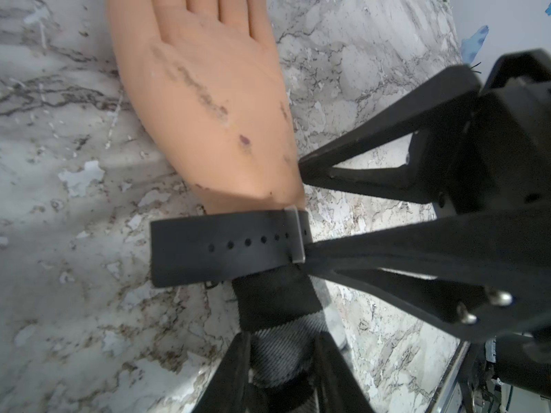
<question>Calculate the distance from the point at column 57, row 272 to the tabletop seen at column 34, row 179. Measure in inches.</question>
<answer>The Euclidean distance from the point at column 57, row 272 to the tabletop seen at column 34, row 179 measures 1.4 in.</answer>
<question>Calculate the distance from the point at column 240, row 84 to the point at column 34, row 139. Measure in inches.</question>
<answer>The Euclidean distance from the point at column 240, row 84 to the point at column 34, row 139 measures 3.3 in.</answer>
<question>Calculate the distance from the point at column 29, row 146 to the point at column 76, row 161. Measure in inches.</question>
<answer>The Euclidean distance from the point at column 29, row 146 to the point at column 76, row 161 measures 0.6 in.</answer>
<question>Calculate the distance from the point at column 296, row 383 to the point at column 182, row 391. Measure in inches.</question>
<answer>The Euclidean distance from the point at column 296, row 383 to the point at column 182, row 391 measures 2.5 in.</answer>
